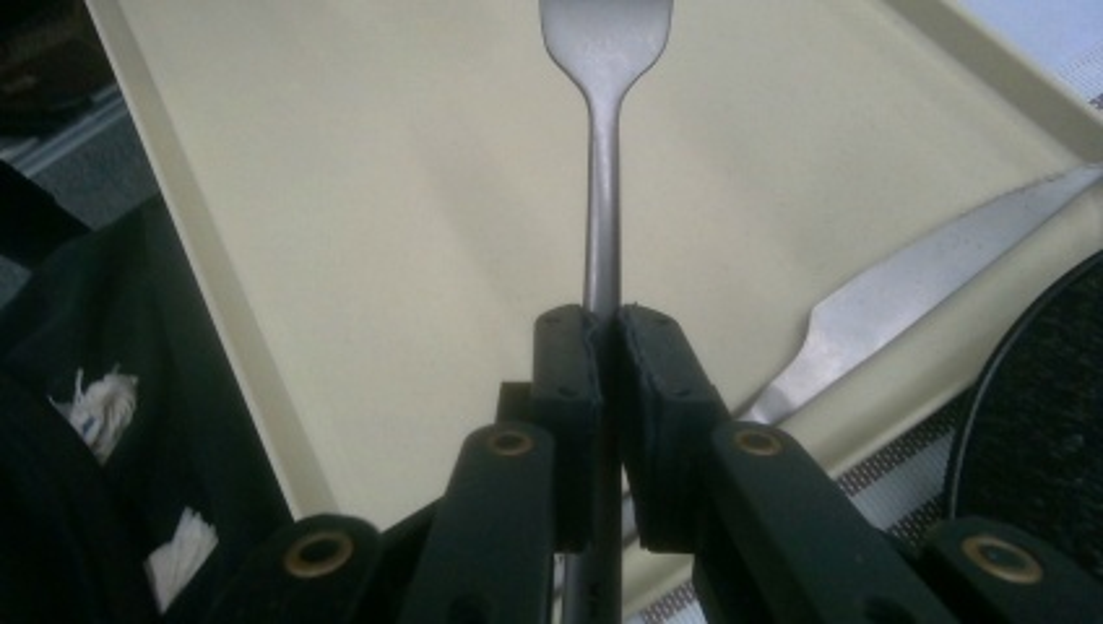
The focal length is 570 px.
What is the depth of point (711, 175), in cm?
19.8
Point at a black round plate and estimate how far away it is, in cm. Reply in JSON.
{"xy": [1039, 401], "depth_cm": 14.0}
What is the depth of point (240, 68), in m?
0.249
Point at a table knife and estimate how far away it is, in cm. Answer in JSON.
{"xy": [911, 284], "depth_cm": 17.3}
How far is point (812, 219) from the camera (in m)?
0.187
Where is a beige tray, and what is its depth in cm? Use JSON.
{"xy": [362, 196], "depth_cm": 21.9}
